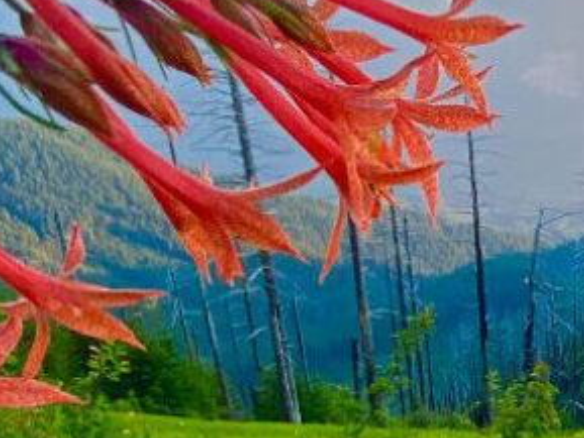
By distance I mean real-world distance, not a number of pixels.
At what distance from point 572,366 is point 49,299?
61.4m

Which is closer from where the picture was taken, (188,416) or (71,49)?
(71,49)

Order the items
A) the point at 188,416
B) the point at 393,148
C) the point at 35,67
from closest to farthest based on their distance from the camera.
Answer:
1. the point at 35,67
2. the point at 393,148
3. the point at 188,416

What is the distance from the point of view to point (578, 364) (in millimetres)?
59277

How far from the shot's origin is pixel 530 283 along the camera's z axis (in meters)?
37.7

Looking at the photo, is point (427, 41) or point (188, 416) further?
point (188, 416)

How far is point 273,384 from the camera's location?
4349cm

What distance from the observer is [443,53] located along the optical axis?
982 millimetres

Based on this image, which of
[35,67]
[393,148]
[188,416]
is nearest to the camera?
[35,67]

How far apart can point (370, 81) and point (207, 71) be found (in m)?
0.18

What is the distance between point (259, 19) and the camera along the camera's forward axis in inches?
39.2

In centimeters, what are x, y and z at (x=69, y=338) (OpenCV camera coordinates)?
(-581, 328, 2841)

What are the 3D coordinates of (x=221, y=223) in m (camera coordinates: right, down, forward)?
(-0.06, 0.00, 0.98)

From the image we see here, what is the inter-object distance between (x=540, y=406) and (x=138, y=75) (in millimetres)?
8099

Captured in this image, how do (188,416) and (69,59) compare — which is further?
(188,416)

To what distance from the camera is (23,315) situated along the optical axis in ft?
3.60

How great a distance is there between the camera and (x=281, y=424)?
104 feet

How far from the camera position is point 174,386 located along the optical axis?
3843cm

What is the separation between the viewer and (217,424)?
29.4 meters

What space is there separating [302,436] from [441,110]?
826 centimetres

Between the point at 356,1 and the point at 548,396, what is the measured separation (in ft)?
25.8

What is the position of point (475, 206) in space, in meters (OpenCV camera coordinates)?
(6.66, -0.44, 34.36)

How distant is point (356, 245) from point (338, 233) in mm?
34356
